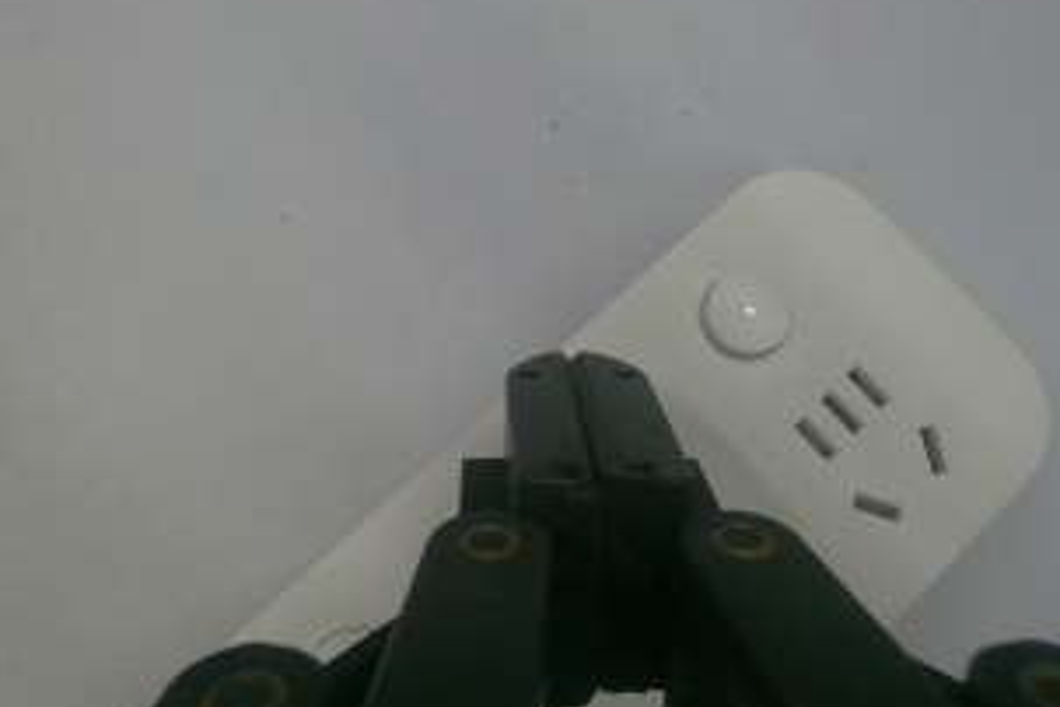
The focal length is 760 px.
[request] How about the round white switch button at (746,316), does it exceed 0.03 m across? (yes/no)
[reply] No
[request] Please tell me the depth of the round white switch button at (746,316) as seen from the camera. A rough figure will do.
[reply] 0.13 m
